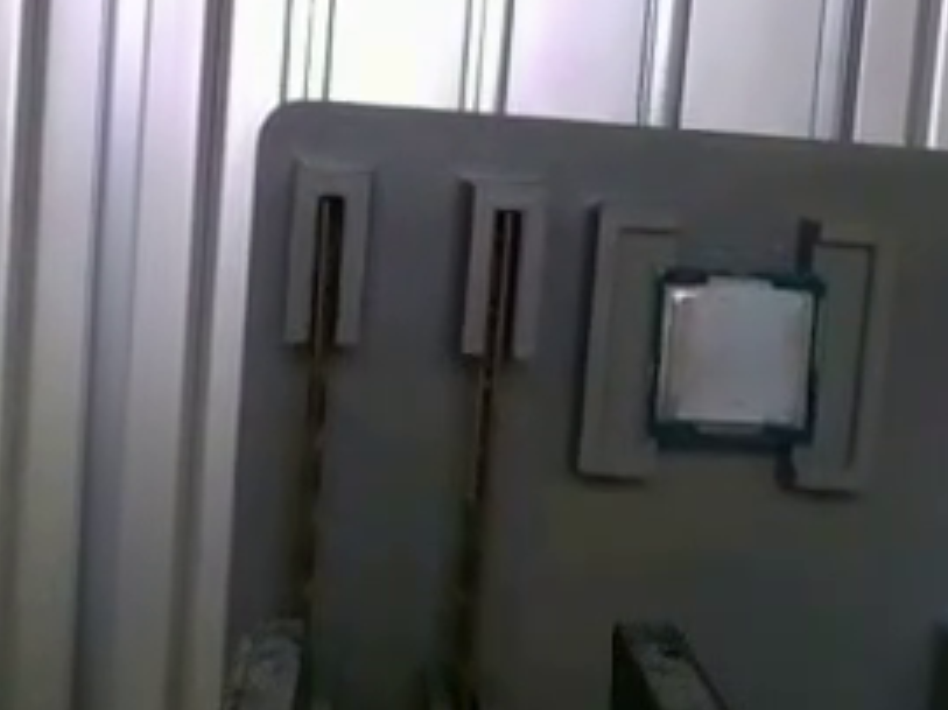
Query: Is it accurate to tell a viewer of this photo that the ram sits on the left side of the processor chip near column 732, row 361?
Result: yes
Query: If the robot clears objects from left to right in the image, which does it pick first, the ram or the processor chip near column 732, row 361?
Result: the ram
Query: To slide the holder near column 921, row 585 toward the centre of the photo, which side of it should you push on, right or left?
Result: right
Query: If you slide a card upward over the picture from the bottom, which of the processor chip near column 732, row 361 or the ram disappears sooner?
Result: the ram
